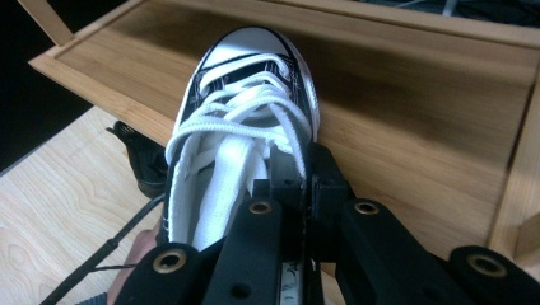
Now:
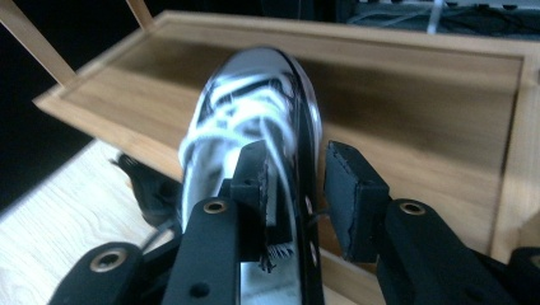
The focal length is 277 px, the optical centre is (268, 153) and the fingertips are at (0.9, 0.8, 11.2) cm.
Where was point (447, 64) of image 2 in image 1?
[463, 50]
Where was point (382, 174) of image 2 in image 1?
[384, 161]
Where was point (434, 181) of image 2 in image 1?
[438, 171]
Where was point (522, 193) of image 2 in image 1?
[527, 190]
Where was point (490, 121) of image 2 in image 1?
[503, 113]
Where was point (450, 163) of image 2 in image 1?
[455, 154]
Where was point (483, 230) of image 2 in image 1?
[482, 225]
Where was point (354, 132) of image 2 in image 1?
[358, 116]
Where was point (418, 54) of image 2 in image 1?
[433, 37]
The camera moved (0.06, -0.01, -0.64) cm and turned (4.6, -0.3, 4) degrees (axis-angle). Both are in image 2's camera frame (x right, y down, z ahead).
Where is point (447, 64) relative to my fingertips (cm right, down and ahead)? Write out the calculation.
Match in image 1: (463, 50)
Lens distortion: small
With the camera's turn undone = (463, 50) rotated by (-4.6, 0.3, -4) degrees = (453, 61)
Shift in x = 453 − 447 = 6 px, too small to triangulate
Estimated depth ≈ 22.8 cm
Right of the camera ≈ 14.9 cm
Down from the camera ≈ -7.4 cm
Offset = (right, down, depth) − fingertips = (14.9, -7.4, 22.8) − (0.9, 0.8, 11.2) = (14.0, -8.2, 11.6) cm
Between the fingers? no
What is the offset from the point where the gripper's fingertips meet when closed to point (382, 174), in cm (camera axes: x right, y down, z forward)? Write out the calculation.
Match in image 1: (384, 161)
Lens distortion: small
With the camera's turn undone = (384, 161) rotated by (-4.6, 0.3, -4) degrees = (387, 175)
Shift in x = 387 − 382 = 5 px, too small to triangulate
Estimated depth ≈ 17.6 cm
Right of the camera = (x − centre x) × depth ÷ focal length = (382 − 268) × 17.6 ÷ 277 = 7.2 cm
Down from the camera = (y − centre y) × depth ÷ focal length = (174 − 153) × 17.6 ÷ 277 = 1.3 cm
Offset = (right, down, depth) − fingertips = (7.2, 1.3, 17.6) − (0.9, 0.8, 11.2) = (6.3, 0.5, 6.4) cm
Between the fingers? no
